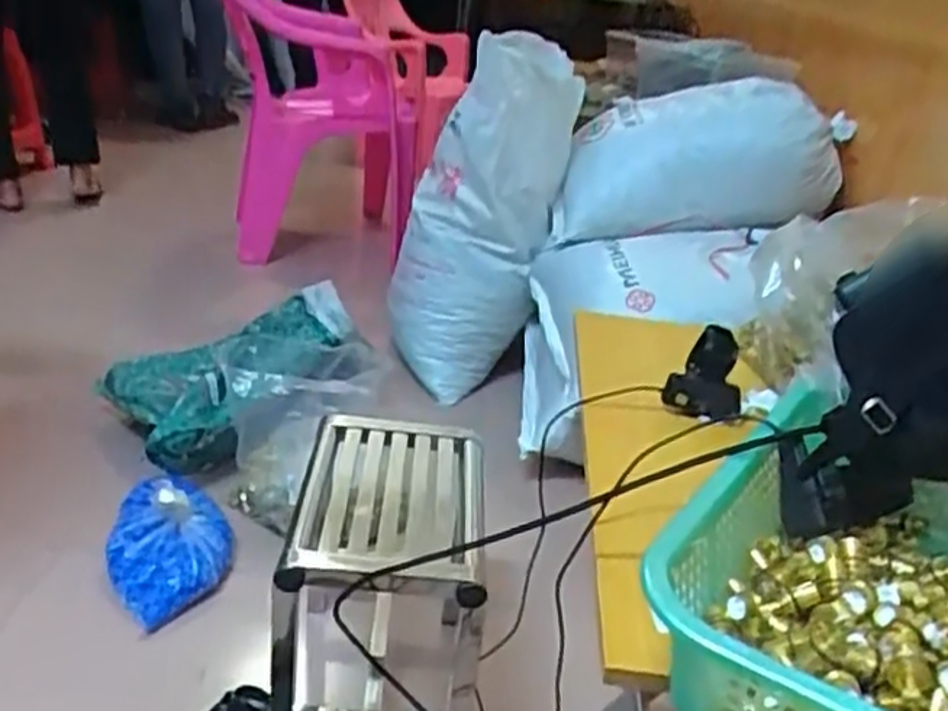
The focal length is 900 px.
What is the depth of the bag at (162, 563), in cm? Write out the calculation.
Edge pixels: (109, 581), (219, 505)
Real span: about 19.3 cm
Span in pixels = sqrt((219 - 109)^2 + (581 - 505)^2) = 134 px
Depth = focal length * real span / span in pixels = 900 * 19.3 / 134 = 129.6 cm
